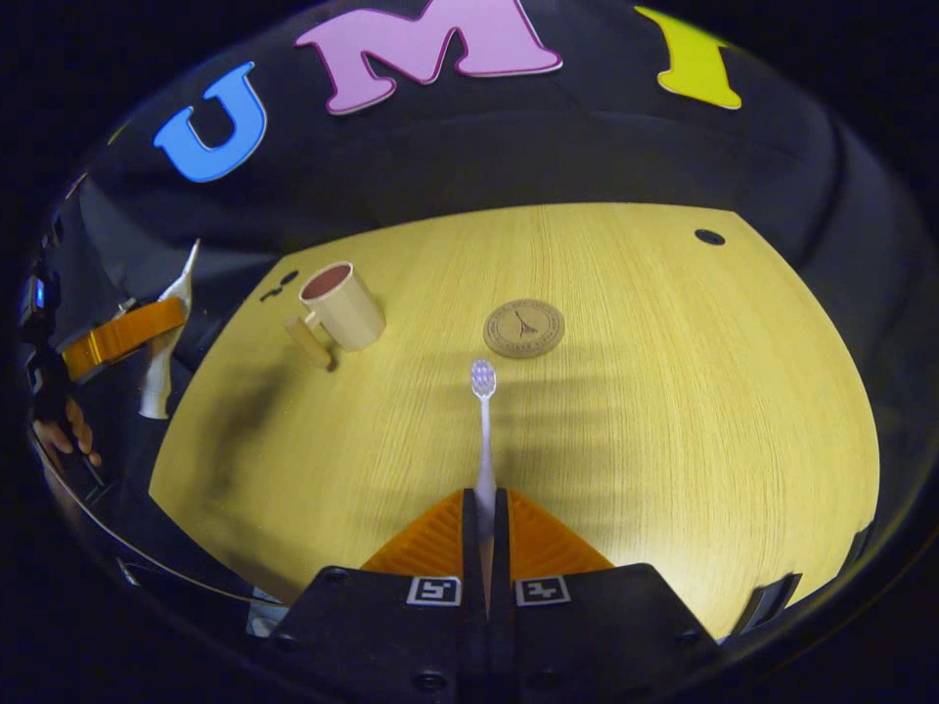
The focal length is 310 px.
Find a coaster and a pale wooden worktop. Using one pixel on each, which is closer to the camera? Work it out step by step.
Coaster: at (524, 328), depth: about 34.5 cm
Pale wooden worktop: at (676, 410), depth: about 24.3 cm
Depths: 24.3 < 34.5
Closer: pale wooden worktop
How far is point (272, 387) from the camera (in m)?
0.385
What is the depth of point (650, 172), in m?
0.390
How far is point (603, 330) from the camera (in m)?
0.321
